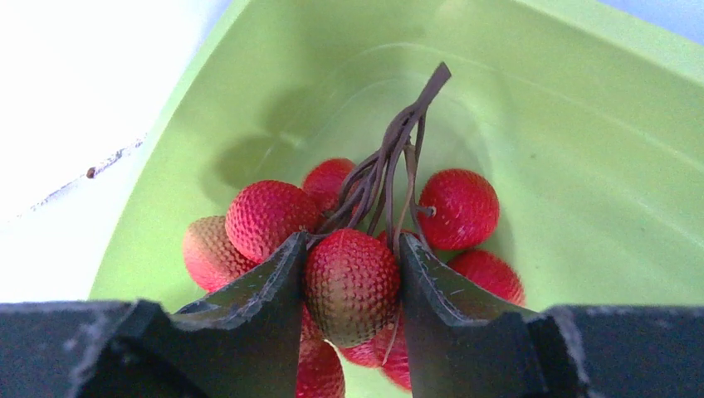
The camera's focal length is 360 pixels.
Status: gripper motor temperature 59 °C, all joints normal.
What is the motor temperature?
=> The gripper motor temperature is 59 °C.
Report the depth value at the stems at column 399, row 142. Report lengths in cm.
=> 14.8 cm
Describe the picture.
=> A dark gripper reaches into a light green container holding a bunch of round, red, bumpy fruits, which look like fake lychees or strawberries, joined by thin brown stems.
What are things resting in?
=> They are in a smooth, light green container.
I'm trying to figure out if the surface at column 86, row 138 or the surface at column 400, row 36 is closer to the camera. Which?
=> The surface at column 400, row 36
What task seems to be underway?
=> The gripper seems to be picking up or putting down a bunch of red fruits.
